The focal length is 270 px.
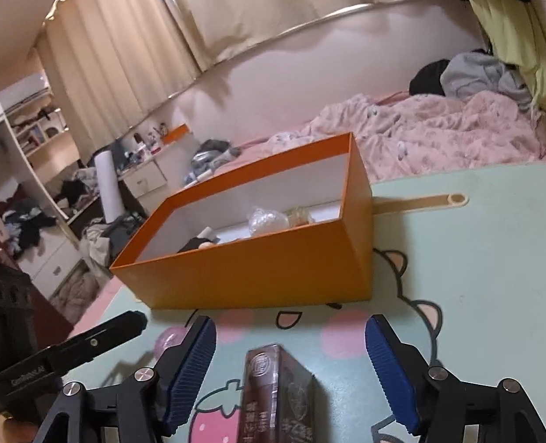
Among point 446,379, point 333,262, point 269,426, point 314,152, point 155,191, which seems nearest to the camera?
point 446,379

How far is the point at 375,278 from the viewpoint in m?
0.171

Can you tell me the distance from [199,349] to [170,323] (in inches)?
6.69

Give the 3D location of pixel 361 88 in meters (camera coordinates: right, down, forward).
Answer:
(0.447, -0.709, 1.238)

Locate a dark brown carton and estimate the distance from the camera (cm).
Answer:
(276,407), 8.9 cm

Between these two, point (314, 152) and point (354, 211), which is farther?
point (314, 152)

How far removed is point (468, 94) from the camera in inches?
31.76

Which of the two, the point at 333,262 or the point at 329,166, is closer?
the point at 333,262

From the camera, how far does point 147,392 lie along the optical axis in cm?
6.1

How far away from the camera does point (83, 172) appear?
73.39 inches

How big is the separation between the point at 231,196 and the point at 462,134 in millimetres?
656

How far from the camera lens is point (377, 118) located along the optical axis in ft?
2.954

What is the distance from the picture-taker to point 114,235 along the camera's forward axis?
64.38 inches

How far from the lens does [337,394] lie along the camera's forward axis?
0.381ft

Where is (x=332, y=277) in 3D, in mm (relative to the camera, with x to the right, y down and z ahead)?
(35, 33, 153)

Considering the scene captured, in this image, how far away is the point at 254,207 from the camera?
29.5 cm

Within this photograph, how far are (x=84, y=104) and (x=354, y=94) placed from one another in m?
2.000

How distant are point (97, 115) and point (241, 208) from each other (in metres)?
2.176
